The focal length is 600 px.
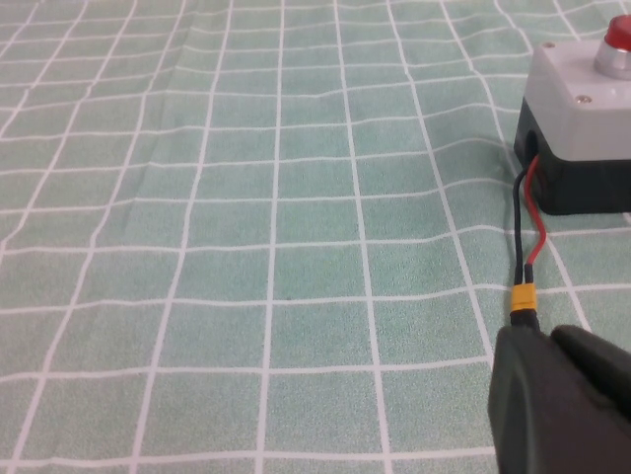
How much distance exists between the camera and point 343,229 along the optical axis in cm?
34.4

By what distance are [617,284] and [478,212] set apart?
8.1 cm

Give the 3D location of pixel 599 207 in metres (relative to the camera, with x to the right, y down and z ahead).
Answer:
(0.150, -0.019, 0.321)

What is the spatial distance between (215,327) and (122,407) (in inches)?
2.21

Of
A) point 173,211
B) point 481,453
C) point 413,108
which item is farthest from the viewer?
point 413,108

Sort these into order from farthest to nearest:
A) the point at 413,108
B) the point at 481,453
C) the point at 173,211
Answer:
the point at 413,108 > the point at 173,211 > the point at 481,453

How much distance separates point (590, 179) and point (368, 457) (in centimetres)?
18.1

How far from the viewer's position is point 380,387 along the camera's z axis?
0.262m

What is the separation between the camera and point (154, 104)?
0.482 m

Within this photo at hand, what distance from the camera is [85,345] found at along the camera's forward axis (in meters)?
0.304

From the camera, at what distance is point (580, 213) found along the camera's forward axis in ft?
1.068

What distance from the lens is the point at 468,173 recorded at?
14.42 inches

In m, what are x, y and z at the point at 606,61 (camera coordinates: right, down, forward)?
(0.143, -0.090, 0.300)

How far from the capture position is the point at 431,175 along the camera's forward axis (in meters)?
0.372

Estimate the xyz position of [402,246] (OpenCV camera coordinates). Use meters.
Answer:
(0.046, 0.002, 0.327)

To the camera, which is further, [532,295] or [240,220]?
[240,220]

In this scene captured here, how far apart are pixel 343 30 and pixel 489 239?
0.988 feet

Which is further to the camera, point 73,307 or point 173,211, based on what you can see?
point 173,211

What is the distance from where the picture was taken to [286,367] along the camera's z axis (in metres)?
0.276

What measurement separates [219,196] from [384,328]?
15.2 cm

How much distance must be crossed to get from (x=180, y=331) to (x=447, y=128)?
224mm

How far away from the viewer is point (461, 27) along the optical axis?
520 millimetres

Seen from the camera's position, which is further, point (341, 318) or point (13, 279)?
point (13, 279)
